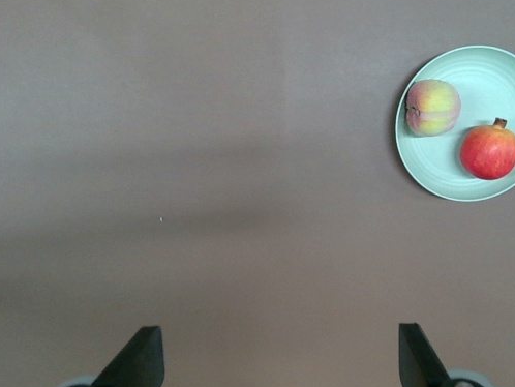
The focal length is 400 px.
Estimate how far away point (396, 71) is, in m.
0.595
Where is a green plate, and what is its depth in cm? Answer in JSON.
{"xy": [496, 85], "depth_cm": 59.2}
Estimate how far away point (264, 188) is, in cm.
63.2
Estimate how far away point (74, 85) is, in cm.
60.9
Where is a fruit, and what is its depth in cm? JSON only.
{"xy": [489, 152], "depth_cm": 55.1}
